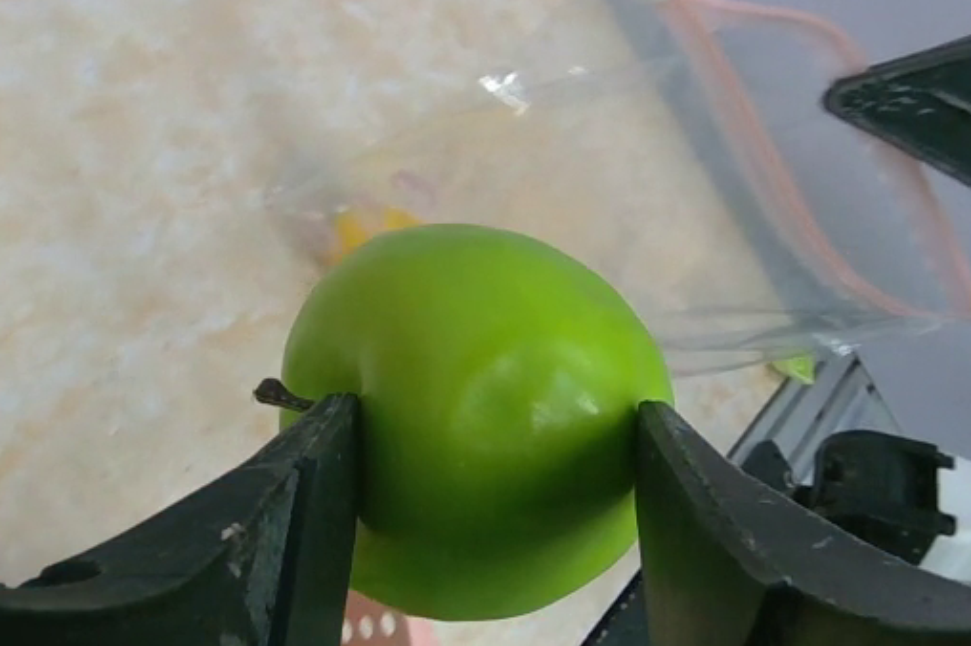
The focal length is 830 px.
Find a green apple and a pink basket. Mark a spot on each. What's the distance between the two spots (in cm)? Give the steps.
Green apple: pixel (494, 352), depth ≈ 13.2 cm
Pink basket: pixel (387, 641), depth ≈ 33.4 cm
Difference in the image plane ≈ 13.3 cm
Depth difference = 33.4 - 13.2 = 20.2 cm
Straight-line distance = √(difference in the image plane² + depth difference²) = √(13.3² + 20.2²) = 24.2 cm
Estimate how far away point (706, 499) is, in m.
0.098
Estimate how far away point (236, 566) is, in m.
0.080
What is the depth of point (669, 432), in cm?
12.4
